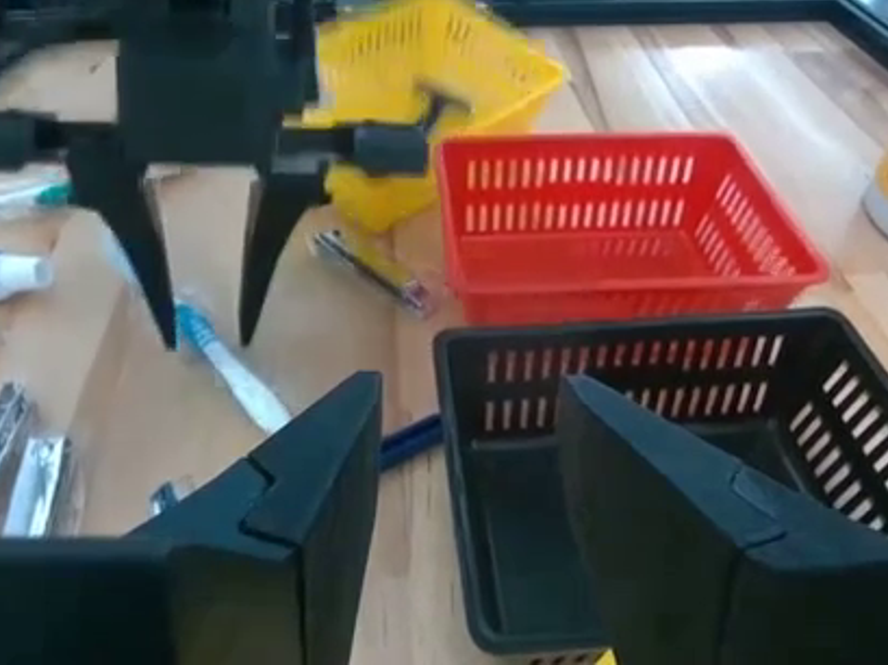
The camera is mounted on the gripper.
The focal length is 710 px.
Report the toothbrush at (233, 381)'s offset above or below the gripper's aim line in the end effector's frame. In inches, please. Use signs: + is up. -3.6
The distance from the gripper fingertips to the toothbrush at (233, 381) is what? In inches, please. 8.4
